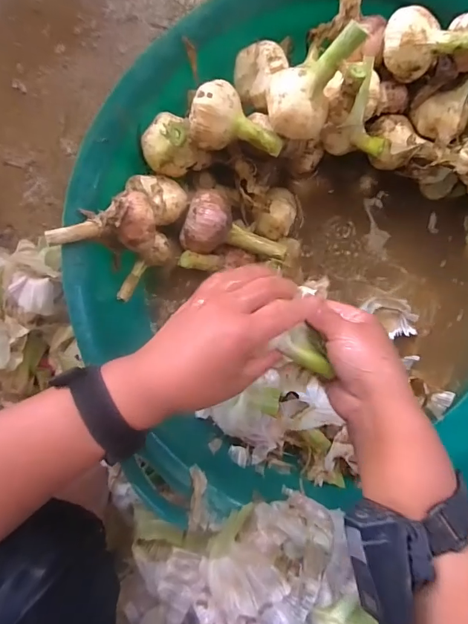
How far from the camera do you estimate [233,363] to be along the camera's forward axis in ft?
0.898

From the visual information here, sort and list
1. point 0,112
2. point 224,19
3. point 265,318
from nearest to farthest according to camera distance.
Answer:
point 265,318 < point 224,19 < point 0,112

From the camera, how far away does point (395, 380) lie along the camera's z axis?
0.297m

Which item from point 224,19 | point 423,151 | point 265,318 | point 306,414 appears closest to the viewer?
point 265,318

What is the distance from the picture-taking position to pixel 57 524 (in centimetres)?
28.4

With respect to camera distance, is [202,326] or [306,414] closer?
[202,326]

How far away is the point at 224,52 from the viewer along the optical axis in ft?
1.308

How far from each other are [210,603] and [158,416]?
175 millimetres

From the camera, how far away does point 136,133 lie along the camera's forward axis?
1.311 feet

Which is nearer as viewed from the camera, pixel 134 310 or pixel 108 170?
pixel 108 170

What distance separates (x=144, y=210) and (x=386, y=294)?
0.302 m

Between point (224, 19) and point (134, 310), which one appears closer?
point (224, 19)

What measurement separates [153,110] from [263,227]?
0.548ft

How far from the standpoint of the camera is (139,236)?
0.380m

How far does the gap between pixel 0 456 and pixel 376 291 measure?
417mm

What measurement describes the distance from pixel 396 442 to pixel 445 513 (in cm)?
5.2

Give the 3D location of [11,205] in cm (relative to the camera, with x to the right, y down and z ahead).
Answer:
(-29.4, -14.0, 54.1)

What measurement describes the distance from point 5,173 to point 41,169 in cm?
4.6

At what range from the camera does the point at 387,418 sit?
0.969 feet

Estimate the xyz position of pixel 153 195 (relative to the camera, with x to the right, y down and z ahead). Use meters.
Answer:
(-0.080, -0.116, 0.406)

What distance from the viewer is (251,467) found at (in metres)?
0.448

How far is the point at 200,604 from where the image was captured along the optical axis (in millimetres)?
329

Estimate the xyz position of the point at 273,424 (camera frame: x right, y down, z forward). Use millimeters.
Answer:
(44, 126, 458)
